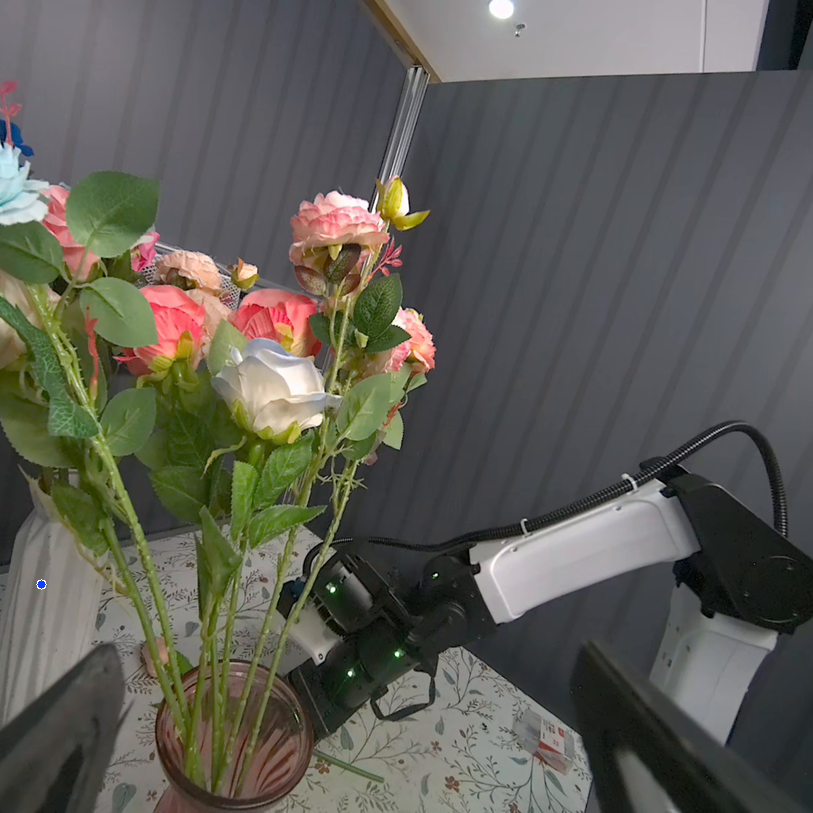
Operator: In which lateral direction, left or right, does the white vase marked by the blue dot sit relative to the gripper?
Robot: Left.
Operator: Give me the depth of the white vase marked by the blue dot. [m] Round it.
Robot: 0.41 metres.
